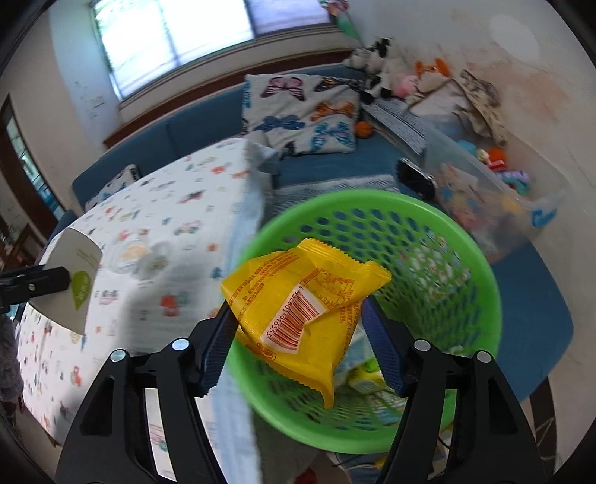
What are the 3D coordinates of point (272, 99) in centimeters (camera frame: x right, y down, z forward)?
(-13.3, -67.8, 95.2)

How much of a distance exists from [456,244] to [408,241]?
2.85 inches

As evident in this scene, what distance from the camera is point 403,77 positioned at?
2.522 ft

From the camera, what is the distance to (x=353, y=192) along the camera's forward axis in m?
0.27

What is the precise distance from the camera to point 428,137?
550 millimetres

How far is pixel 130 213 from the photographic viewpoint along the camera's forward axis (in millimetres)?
406

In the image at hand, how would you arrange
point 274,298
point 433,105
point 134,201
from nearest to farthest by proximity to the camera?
1. point 274,298
2. point 134,201
3. point 433,105

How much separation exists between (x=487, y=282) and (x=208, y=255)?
0.31 metres

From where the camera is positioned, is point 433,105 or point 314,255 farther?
point 433,105

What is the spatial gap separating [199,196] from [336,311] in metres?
0.34

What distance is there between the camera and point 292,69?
1161 mm

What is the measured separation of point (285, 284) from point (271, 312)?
0.02 meters

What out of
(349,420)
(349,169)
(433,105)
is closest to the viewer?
(349,420)

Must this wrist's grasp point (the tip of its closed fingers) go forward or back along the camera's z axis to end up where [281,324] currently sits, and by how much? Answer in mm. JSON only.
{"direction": "back", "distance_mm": 23}

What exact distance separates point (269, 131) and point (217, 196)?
2.609ft

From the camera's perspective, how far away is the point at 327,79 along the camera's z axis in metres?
0.94

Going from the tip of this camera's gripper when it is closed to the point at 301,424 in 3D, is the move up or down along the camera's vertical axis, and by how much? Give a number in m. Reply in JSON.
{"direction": "down", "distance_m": 0.102}

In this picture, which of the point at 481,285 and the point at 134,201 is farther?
the point at 134,201

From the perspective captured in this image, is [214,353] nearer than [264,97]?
Yes

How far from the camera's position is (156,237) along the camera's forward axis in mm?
322

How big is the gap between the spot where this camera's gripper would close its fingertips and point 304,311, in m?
0.02

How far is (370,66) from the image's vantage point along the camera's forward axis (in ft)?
2.91

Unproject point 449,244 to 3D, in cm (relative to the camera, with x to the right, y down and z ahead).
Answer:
(16.7, 0.4, 21.7)

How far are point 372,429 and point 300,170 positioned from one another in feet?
2.98

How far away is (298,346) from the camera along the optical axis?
0.345 feet

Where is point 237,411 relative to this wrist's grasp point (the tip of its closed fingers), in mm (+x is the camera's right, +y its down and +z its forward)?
(-52, 103, 15)

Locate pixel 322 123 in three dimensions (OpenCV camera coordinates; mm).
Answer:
(102, -538, 961)
